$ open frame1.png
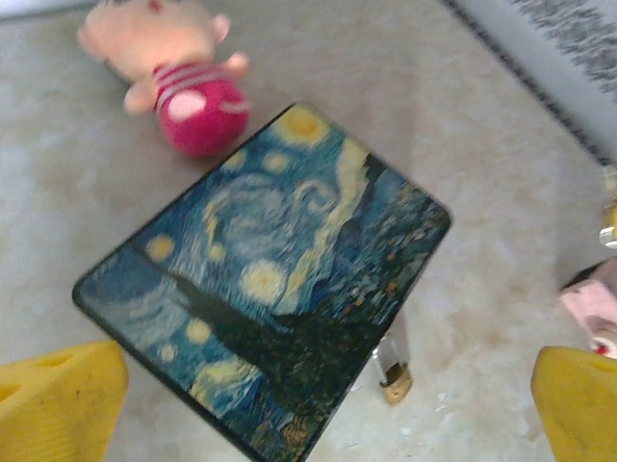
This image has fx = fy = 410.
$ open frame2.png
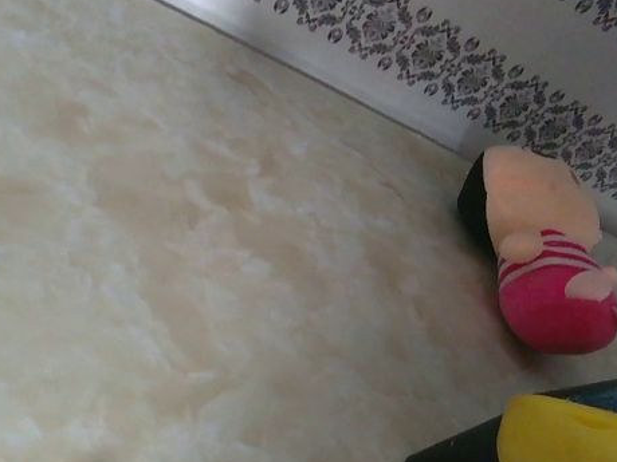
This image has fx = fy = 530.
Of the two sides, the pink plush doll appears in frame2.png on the right.
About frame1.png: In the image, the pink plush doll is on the left.
